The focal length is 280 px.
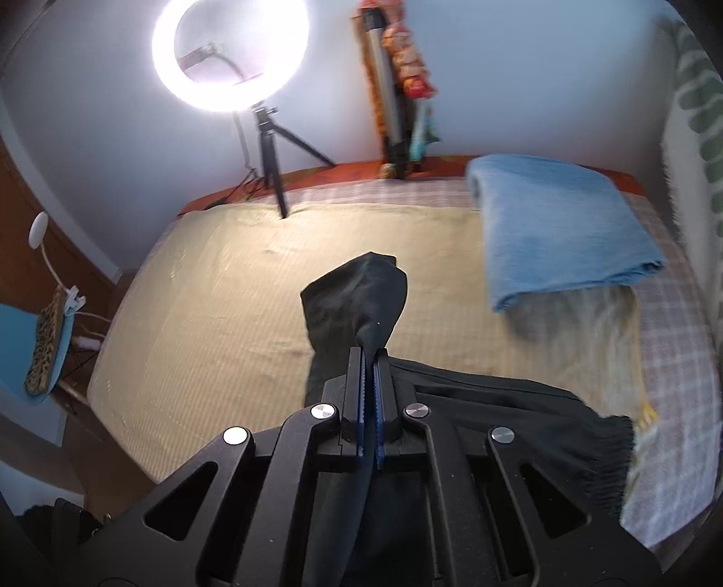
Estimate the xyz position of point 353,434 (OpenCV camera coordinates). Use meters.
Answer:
(-0.002, 0.041, 0.072)

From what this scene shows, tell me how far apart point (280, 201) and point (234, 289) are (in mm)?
184

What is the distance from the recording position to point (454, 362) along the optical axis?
0.26m

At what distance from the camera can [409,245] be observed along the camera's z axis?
1.188 feet

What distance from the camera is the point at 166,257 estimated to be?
52.3 cm

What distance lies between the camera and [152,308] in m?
0.43

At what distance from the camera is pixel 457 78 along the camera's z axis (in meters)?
0.35

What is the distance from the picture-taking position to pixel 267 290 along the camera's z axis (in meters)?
0.38

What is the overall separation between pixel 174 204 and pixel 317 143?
1.794 ft

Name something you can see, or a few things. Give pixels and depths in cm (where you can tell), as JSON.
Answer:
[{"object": "pants", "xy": [357, 303]}, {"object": "bed", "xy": [204, 307], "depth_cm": 39.4}, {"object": "elastic waistband", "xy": [610, 465]}]

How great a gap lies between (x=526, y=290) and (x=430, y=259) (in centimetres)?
13.4

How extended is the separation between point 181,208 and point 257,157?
369 mm

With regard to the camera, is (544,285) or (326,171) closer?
(544,285)

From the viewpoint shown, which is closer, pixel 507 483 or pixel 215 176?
pixel 507 483

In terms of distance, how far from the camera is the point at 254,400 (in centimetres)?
28.6

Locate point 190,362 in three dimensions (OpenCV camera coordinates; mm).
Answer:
(-239, 102, 333)

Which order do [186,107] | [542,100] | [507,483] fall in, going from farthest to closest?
1. [186,107]
2. [542,100]
3. [507,483]

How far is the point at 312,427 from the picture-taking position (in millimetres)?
71
